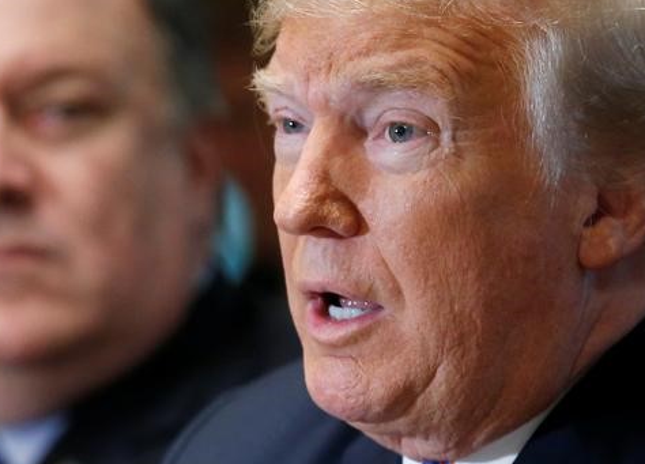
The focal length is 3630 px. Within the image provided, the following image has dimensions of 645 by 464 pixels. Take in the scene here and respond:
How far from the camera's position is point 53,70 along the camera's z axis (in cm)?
529

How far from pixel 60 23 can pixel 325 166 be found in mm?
2180

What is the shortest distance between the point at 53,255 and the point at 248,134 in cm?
230

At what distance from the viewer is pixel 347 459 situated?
370cm

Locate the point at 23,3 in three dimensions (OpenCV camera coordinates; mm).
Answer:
(-441, -338, 5359)

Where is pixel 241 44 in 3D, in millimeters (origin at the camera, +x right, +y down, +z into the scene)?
(-165, -383, 7396)

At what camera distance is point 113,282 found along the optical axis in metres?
5.29

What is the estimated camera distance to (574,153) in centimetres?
318

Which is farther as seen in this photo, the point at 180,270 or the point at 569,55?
the point at 180,270

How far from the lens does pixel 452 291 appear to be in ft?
10.3

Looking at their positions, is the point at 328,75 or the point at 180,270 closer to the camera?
the point at 328,75

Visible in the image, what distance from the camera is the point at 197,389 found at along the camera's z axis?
5.13m

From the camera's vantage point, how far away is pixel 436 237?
3.14 meters

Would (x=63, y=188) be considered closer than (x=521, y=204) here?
No

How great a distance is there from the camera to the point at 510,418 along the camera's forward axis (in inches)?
129

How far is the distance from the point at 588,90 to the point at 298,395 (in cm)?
80

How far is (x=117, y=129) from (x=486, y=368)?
227 cm

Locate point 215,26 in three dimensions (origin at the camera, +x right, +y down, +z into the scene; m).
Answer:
(-0.22, -0.42, 7.40)

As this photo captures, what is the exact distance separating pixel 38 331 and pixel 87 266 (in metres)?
0.12

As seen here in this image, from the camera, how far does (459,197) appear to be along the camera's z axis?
3.13m

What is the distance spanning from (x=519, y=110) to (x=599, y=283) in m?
0.24
